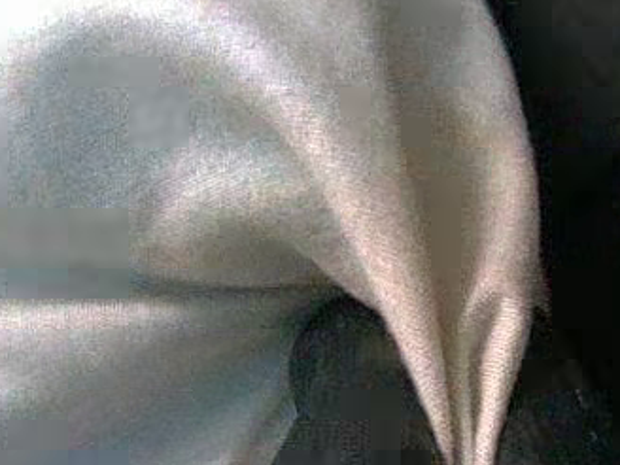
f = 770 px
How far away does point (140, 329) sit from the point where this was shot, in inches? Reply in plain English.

The estimated depth of point (140, 329) from the camera is 3.3 in.

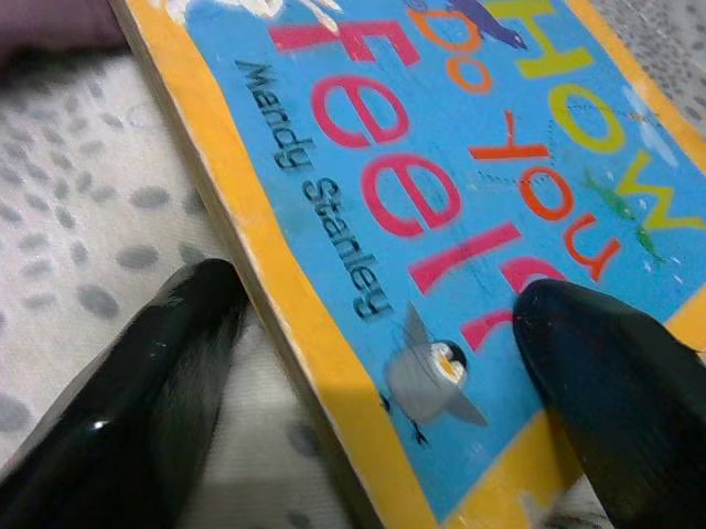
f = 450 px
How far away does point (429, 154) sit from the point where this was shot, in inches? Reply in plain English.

The estimated depth of point (429, 154) from the camera is 4.4 in.

